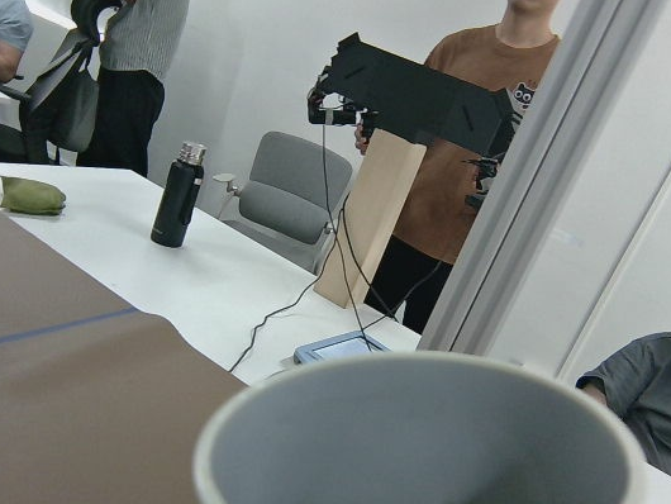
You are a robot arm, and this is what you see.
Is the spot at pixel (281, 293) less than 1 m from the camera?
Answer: no
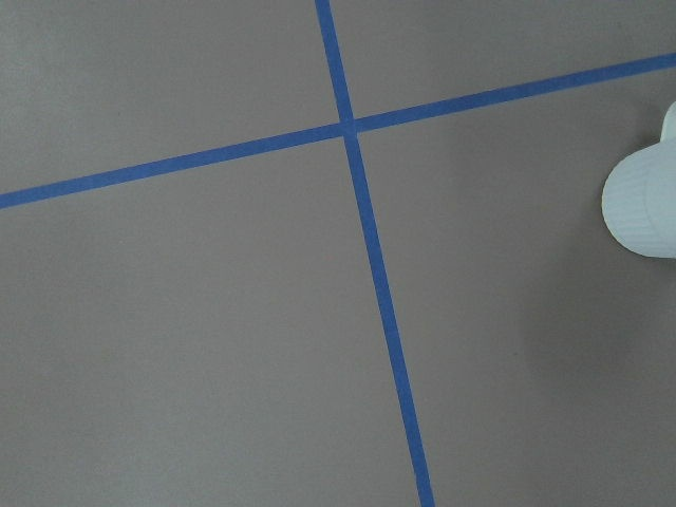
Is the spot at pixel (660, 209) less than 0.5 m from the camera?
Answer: yes
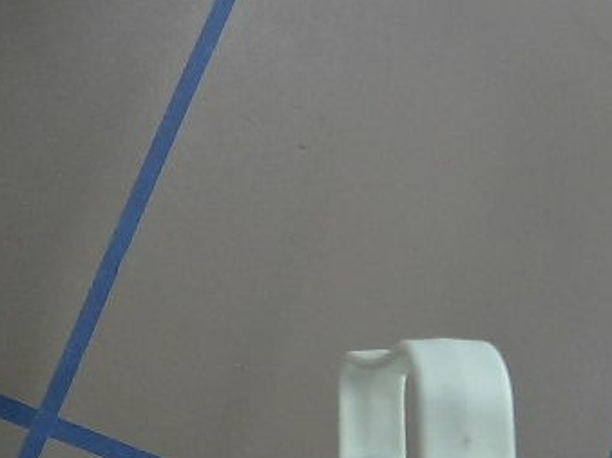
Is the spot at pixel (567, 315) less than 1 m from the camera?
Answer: yes
